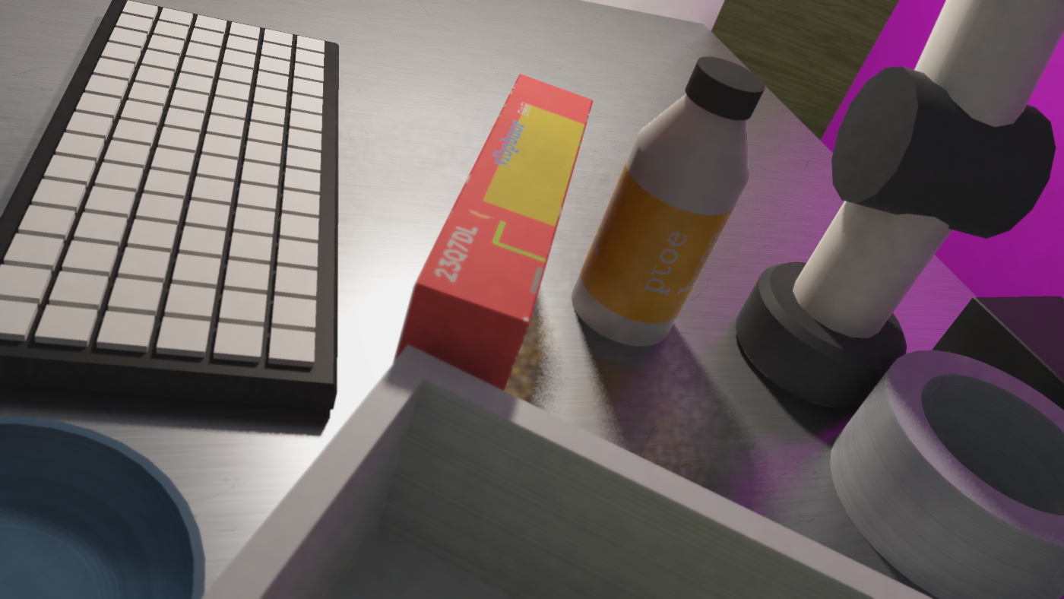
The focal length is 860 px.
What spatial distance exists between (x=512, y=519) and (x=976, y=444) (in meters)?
0.257

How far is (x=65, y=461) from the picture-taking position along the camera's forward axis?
0.852 feet

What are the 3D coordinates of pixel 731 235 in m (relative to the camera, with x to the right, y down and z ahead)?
(0.122, -0.039, 0.526)

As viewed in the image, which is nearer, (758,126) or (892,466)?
(892,466)

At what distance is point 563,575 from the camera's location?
10.55 inches

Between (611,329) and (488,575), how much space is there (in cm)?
15.6

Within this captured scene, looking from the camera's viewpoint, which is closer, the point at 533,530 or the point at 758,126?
the point at 533,530

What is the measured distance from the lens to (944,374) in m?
0.382

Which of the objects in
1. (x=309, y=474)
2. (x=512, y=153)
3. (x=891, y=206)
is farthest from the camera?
(x=891, y=206)

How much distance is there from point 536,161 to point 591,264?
0.090 metres

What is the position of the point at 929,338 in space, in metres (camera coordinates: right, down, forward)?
(0.231, 0.023, 0.500)

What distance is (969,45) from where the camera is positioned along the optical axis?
1.117 ft

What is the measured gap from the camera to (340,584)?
0.268 meters

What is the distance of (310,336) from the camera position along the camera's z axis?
1.075ft

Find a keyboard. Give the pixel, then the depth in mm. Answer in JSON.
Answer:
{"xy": [181, 219], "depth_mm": 363}

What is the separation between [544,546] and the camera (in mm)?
264

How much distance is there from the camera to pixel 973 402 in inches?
15.54

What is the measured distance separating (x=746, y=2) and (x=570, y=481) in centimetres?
226.4
